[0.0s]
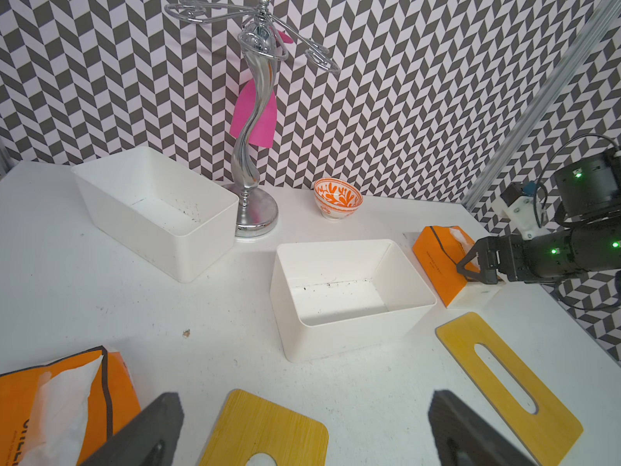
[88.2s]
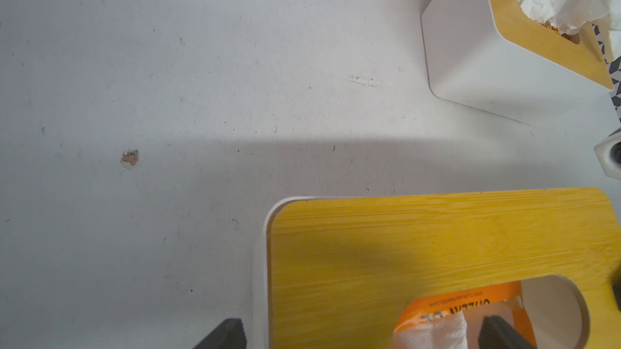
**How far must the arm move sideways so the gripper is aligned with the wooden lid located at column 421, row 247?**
3.5 centimetres right.

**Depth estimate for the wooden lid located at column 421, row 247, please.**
13.3 centimetres.

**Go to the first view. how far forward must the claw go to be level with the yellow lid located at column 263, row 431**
11.5 centimetres.

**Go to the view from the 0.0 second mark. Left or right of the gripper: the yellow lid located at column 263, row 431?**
Left.

